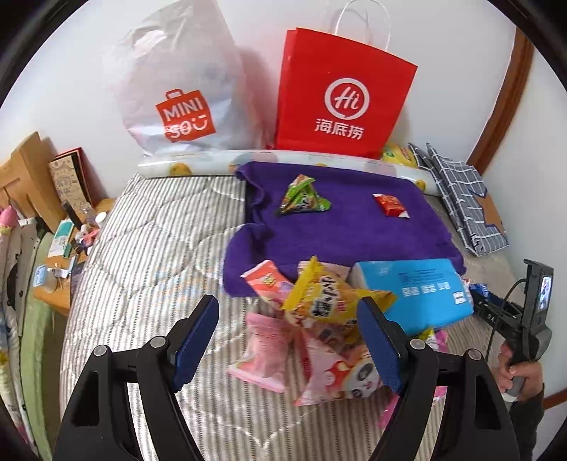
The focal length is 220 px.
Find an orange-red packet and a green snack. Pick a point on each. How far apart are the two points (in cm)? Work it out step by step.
Orange-red packet: pixel (266, 279), depth ≈ 18.9 cm
Green snack: pixel (301, 197), depth ≈ 28.9 cm
Gap in the image plane ≈ 10.0 cm
Depth gap = 28.9 − 18.9 = 10.0 cm
Straight-line distance = √(gap in the image plane² + depth gap²) = √(10.0² + 10.0²) = 14.1 cm
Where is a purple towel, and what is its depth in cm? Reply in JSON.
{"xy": [340, 231], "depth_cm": 30.9}
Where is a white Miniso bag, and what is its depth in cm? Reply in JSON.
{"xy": [177, 88], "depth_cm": 23.6}
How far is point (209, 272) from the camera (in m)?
0.242
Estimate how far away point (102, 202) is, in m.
0.509
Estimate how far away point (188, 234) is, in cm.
27.2
